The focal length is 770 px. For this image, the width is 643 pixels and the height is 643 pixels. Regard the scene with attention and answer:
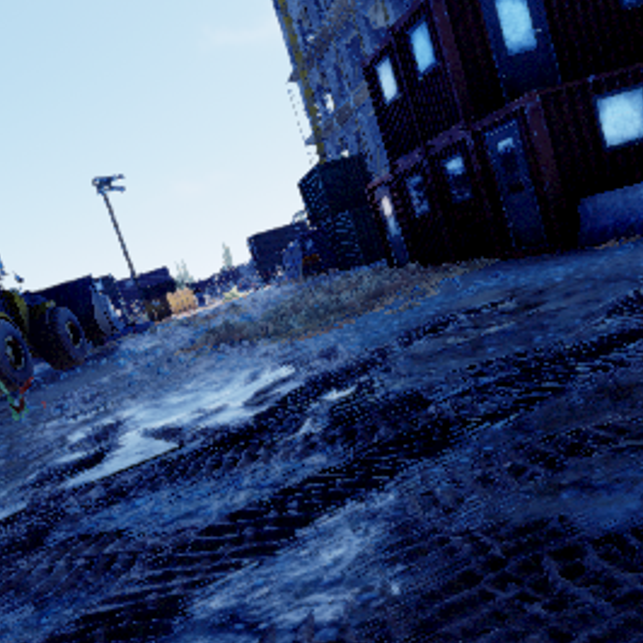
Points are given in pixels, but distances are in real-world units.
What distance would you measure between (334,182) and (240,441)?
32.7m

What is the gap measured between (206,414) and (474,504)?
215 inches

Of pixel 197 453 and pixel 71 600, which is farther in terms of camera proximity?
pixel 197 453

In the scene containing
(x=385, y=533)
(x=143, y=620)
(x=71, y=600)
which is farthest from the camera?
(x=71, y=600)

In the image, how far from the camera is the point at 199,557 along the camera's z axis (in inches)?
140

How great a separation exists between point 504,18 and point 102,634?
14671 mm

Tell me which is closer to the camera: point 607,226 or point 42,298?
point 607,226

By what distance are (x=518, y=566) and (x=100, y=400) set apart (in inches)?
417

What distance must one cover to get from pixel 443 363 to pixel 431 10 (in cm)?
1041

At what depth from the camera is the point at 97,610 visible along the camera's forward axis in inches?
131

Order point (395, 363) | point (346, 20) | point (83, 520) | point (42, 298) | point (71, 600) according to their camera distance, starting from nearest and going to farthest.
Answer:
point (71, 600) → point (83, 520) → point (395, 363) → point (42, 298) → point (346, 20)

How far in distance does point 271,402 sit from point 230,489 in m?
2.47

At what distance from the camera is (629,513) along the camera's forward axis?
2.65 metres

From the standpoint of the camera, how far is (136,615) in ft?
9.97

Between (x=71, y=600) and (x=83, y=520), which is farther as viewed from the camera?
(x=83, y=520)

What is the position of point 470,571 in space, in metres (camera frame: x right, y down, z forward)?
(0.51, 0.87, 2.53)

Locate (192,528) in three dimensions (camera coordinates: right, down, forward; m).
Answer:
(-0.72, 1.20, 4.40)

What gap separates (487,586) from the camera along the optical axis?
2.40 m

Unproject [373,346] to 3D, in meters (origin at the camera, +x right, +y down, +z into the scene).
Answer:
(0.64, 0.34, 9.04)

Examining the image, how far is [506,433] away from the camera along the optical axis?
14.0ft

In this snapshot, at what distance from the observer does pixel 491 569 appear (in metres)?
2.55

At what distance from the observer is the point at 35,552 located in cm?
483

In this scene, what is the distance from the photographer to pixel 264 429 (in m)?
6.43
